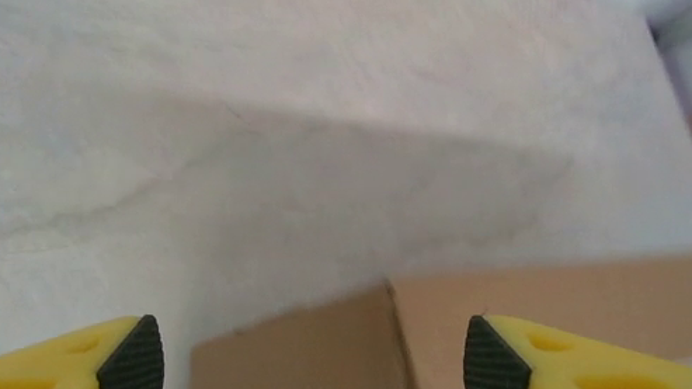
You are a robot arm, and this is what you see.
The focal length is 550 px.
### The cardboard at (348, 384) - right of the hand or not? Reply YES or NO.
YES.

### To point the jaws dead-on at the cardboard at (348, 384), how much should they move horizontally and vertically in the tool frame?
Right: 1.3 centimeters, down: 8.0 centimeters.

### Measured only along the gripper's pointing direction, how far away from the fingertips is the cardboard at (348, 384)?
5.9 centimeters.

